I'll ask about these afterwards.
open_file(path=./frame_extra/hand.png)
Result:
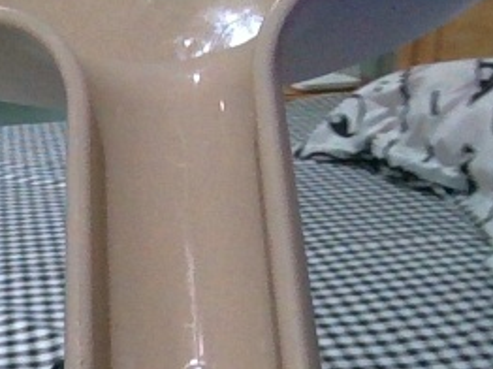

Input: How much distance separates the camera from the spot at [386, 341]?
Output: about 76.9 cm
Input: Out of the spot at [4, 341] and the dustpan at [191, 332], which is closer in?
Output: the dustpan at [191, 332]
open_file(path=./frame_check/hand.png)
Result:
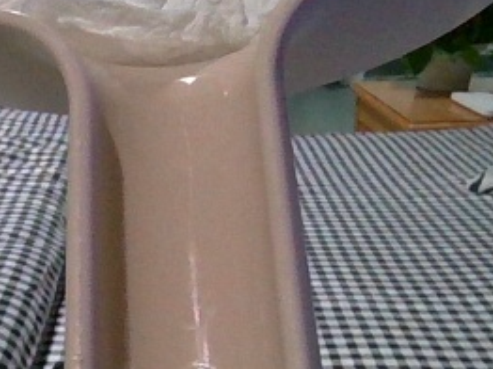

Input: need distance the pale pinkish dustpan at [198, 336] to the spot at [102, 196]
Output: about 2.1 cm
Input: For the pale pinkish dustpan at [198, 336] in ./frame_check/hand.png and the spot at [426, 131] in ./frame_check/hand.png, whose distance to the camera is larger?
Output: the spot at [426, 131] in ./frame_check/hand.png
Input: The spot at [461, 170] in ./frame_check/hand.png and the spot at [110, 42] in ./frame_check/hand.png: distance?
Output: about 145.1 cm
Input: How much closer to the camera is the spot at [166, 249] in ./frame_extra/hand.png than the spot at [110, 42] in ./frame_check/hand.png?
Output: 3.5 cm
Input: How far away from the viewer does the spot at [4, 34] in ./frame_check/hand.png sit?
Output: about 10.0 cm
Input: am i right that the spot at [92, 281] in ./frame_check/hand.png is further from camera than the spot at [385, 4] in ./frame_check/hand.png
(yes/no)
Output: no
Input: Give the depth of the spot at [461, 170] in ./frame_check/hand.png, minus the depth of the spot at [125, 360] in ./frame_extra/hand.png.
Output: 143.2 cm
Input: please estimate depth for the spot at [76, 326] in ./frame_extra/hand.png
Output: about 8.1 cm
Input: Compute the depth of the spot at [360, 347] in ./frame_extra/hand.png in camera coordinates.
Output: about 75.4 cm
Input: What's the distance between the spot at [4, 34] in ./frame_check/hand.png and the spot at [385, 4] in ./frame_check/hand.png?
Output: about 5.3 cm
